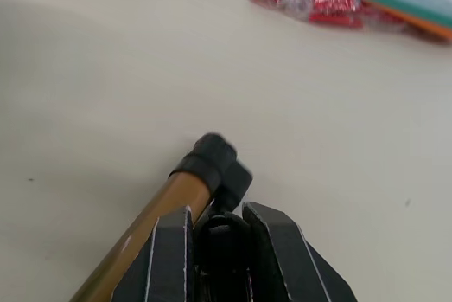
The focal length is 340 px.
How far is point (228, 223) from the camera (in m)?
0.09
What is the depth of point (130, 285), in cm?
6.5
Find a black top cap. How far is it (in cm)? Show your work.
Position in the image: (211, 157)
Endpoints: (190, 151), (223, 173)
Apparent span = √((223 − 190)² + (173 − 151)²) = 40 px
True span ≈ 2.0 cm
Depth = focal length × true span / apparent span = 340 × 2.0 / 40 = 17.0 cm
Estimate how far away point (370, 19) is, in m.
0.33
